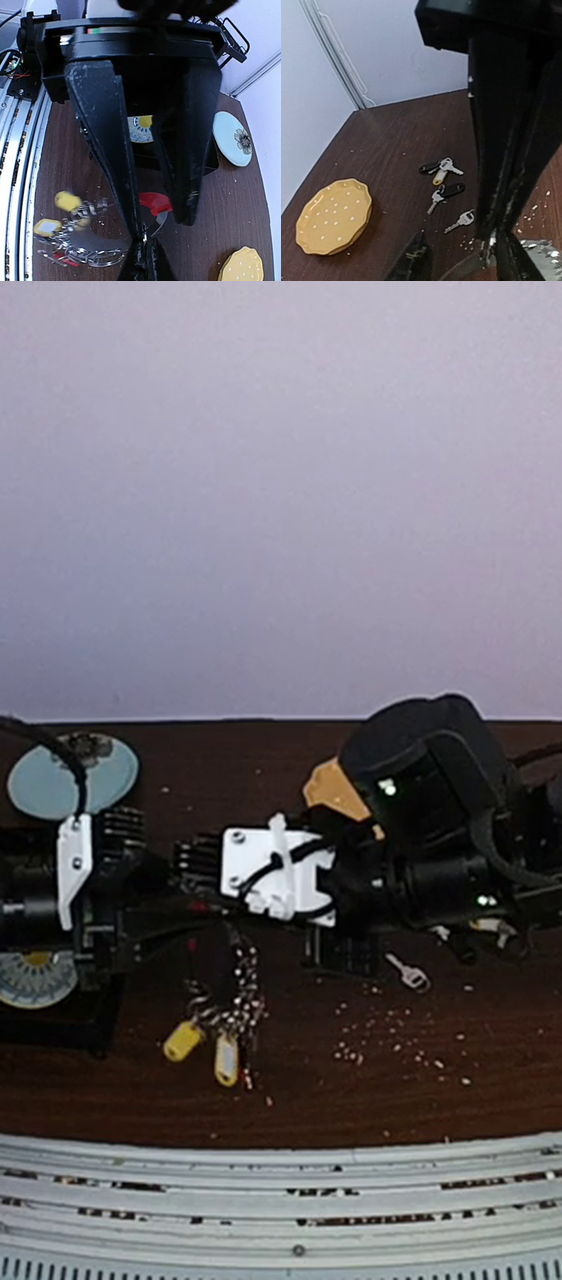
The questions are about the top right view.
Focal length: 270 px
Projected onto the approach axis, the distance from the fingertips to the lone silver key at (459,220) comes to 23.7 cm.
